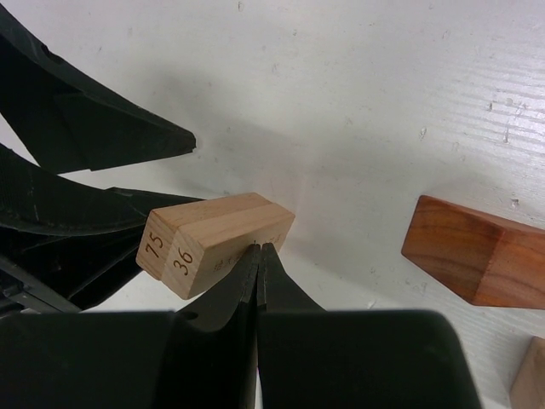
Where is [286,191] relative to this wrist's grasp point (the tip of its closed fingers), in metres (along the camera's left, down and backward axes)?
(-0.012, -0.028, -0.031)

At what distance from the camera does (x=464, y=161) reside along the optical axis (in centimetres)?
13.9

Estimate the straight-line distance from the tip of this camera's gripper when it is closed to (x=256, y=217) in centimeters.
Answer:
1.6

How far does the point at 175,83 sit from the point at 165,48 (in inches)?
0.93

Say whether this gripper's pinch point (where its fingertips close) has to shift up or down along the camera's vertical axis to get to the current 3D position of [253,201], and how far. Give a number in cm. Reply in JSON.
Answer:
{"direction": "up", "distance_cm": 2.2}

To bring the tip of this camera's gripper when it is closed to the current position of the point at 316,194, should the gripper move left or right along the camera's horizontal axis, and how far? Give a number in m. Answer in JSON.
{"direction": "right", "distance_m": 0.027}

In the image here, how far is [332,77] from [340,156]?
3.8 cm

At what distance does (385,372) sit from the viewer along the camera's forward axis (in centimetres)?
3.0

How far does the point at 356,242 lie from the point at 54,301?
0.430 feet

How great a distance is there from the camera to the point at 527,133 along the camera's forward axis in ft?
0.418

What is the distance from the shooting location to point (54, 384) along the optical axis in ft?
0.097

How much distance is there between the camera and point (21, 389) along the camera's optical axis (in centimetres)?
3.0

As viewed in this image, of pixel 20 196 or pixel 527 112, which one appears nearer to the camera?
pixel 20 196

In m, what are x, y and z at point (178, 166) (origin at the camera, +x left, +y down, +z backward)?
(0.061, -0.026, -0.216)

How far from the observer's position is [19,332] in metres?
0.033

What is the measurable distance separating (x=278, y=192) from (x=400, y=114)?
0.072m

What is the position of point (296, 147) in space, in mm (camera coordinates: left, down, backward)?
(-12, -31, -175)

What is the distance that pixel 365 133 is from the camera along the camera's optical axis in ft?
0.515

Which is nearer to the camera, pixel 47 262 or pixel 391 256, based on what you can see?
pixel 47 262

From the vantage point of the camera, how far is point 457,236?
126mm

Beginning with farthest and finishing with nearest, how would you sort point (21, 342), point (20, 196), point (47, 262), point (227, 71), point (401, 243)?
point (227, 71) → point (401, 243) → point (47, 262) → point (20, 196) → point (21, 342)

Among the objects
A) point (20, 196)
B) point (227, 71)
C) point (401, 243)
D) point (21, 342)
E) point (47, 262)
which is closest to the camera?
point (21, 342)

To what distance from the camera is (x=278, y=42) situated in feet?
0.567

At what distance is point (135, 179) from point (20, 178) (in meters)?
0.157

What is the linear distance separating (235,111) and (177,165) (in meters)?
0.055

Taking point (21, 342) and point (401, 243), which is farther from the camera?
point (401, 243)

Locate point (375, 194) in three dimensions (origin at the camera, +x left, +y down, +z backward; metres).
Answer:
(-0.048, -0.006, -0.158)
